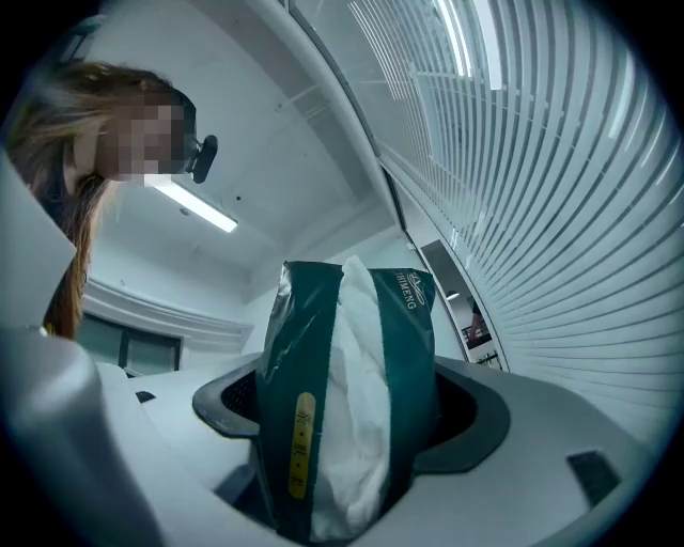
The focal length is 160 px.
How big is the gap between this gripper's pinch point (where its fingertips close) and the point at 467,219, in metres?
0.539

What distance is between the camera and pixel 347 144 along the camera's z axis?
5.999 feet

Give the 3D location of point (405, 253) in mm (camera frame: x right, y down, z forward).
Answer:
(670, -222, 1678)

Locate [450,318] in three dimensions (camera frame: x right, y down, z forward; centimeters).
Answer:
(92.5, 38.9, 122.7)

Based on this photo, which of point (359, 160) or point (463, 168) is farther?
point (359, 160)

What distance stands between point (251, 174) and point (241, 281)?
217.6 cm

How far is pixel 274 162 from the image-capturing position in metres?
1.756

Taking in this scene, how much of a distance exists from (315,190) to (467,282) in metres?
2.391

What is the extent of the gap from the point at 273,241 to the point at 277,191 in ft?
2.976

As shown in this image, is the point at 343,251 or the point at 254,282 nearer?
the point at 343,251

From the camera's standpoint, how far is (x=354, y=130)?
3.752 ft

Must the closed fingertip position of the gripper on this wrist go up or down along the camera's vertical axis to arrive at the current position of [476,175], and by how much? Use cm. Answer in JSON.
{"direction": "up", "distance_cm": 28.7}

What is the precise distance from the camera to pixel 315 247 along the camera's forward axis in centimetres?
261.8

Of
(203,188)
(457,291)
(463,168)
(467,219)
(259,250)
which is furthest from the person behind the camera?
(457,291)

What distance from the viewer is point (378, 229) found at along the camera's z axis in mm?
2158

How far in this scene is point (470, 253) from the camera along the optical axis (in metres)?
0.467

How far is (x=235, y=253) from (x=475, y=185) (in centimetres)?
341.0

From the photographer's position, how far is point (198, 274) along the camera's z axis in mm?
2262

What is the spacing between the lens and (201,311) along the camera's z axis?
6.030 ft

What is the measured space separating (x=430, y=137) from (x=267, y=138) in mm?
2006

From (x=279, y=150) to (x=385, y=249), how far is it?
1.811m

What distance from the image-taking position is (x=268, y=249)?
115.05 inches

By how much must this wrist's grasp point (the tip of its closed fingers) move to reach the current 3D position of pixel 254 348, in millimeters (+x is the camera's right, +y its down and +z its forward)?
(-1496, 1211, 2278)

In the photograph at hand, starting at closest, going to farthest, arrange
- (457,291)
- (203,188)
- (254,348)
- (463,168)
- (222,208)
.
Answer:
(463,168) < (203,188) < (222,208) < (254,348) < (457,291)

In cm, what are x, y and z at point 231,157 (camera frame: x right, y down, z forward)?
(-138.6, -144.0, 149.0)

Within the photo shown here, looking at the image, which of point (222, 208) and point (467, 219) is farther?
point (222, 208)

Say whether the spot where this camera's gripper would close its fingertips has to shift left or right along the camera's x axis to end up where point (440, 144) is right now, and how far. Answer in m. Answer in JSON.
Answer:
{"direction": "right", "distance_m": 0.281}
